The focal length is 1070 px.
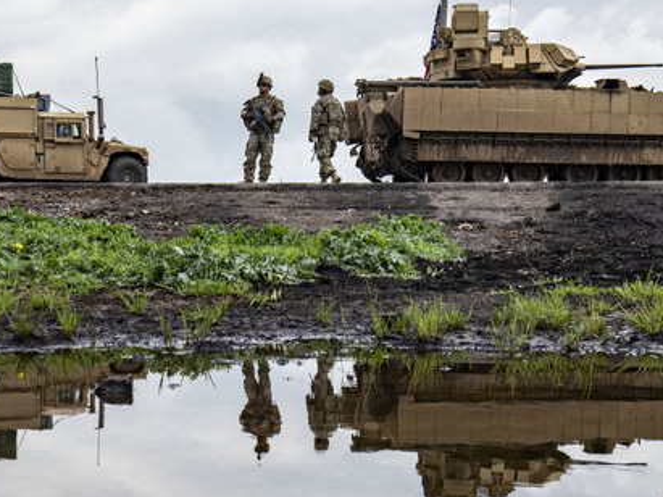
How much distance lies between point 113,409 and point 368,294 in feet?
14.8

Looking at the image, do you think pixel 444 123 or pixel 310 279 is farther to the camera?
pixel 444 123

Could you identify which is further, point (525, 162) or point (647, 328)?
point (525, 162)

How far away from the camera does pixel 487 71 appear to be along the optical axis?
83.8ft

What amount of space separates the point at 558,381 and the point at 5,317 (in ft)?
13.6

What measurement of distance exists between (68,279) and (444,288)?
344 cm

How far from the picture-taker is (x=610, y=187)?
17.1m

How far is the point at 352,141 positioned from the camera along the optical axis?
26137mm

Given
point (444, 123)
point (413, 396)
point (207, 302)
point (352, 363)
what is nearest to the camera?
point (413, 396)

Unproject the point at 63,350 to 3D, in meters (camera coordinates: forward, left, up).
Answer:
(7.19, 1.81, -0.69)

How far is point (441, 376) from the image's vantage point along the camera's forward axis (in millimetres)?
6102

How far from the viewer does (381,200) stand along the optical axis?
50.8ft

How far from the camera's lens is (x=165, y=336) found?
741cm

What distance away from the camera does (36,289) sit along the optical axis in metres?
8.89

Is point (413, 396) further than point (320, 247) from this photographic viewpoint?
No

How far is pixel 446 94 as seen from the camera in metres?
24.3

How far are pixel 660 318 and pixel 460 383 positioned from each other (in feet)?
8.05

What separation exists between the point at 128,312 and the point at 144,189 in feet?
28.8

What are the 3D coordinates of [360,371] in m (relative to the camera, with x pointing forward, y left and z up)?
(6.31, -0.17, -0.73)

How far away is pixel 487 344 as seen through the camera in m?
7.49

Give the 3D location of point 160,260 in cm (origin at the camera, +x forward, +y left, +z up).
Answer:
(985, 158, -11)

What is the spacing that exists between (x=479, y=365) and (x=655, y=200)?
9887 millimetres

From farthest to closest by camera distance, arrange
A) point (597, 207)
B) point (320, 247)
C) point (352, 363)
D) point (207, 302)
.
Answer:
point (597, 207) > point (320, 247) > point (207, 302) > point (352, 363)
